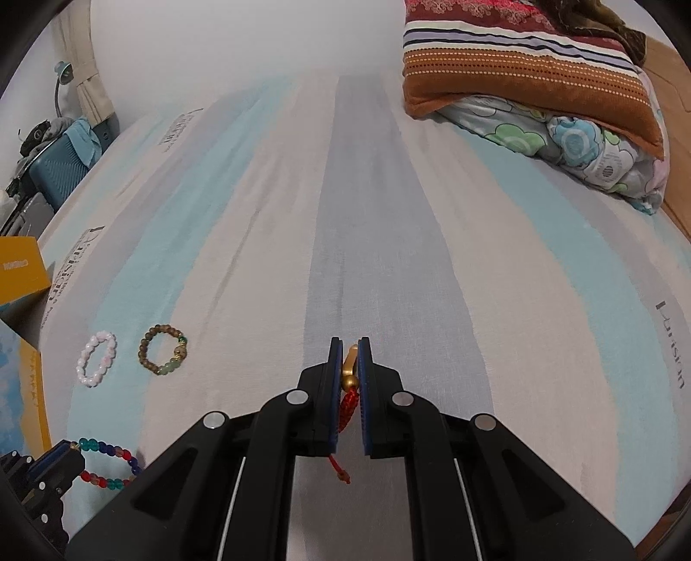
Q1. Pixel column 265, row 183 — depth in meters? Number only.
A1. 0.382

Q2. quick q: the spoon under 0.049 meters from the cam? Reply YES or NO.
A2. Spoon not found

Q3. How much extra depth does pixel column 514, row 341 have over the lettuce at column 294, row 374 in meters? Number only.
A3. Not in frame

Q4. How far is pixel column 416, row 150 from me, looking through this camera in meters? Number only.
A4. 0.441

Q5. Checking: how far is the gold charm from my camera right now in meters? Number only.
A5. 0.105

